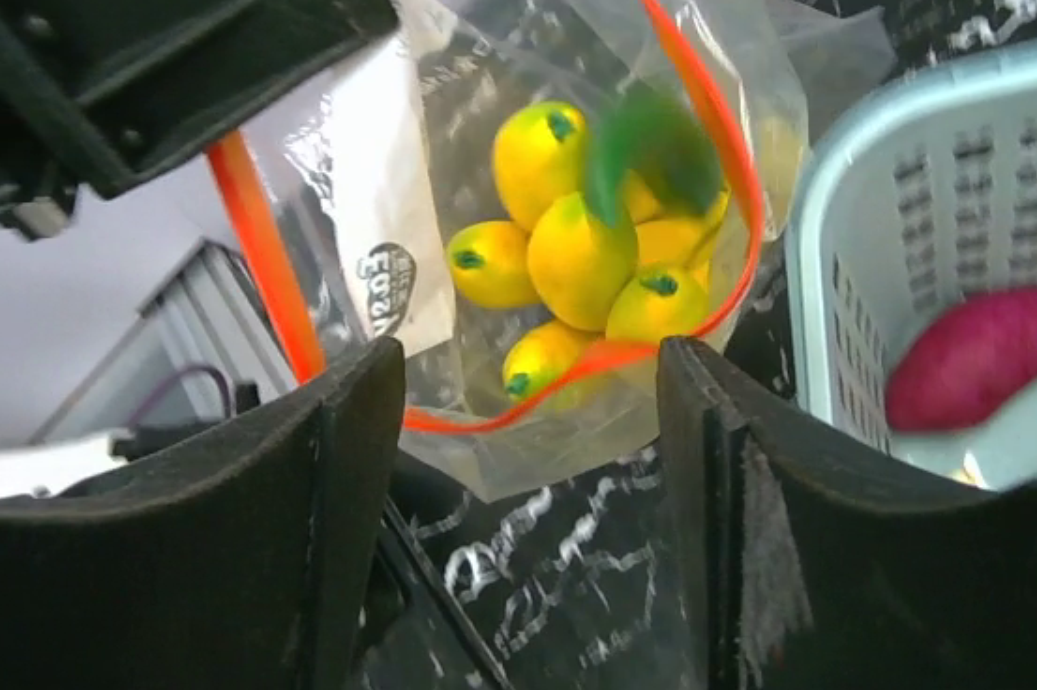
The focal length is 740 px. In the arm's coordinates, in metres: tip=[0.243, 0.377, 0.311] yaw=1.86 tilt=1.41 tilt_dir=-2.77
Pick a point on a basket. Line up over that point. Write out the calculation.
Basket: at (1009, 165)
Where the gripper would land: (800, 539)
Error right in the picture ~ 0.121 m
Error up in the picture ~ 0.107 m
Picture right, in the arm's axes = (cos(yaw), sin(yaw)) = (cos(1.86), sin(1.86)) = (-0.285, 0.958)
Picture up, in the arm's axes = (-sin(yaw), cos(yaw)) = (-0.958, -0.285)
Move = error right * picture right + error up * picture up = 0.121 * (-0.285, 0.958) + 0.107 * (-0.958, -0.285) = (-0.137, 0.085) m
Target = tip + move = (0.243, 0.377) + (-0.137, 0.085) = (0.106, 0.462) m
Length of the move = sqrt((-0.137)**2 + 0.085**2) = 0.161 m
Lined up before the move (within 0.02 m)? 0.161 >= 0.02, so no
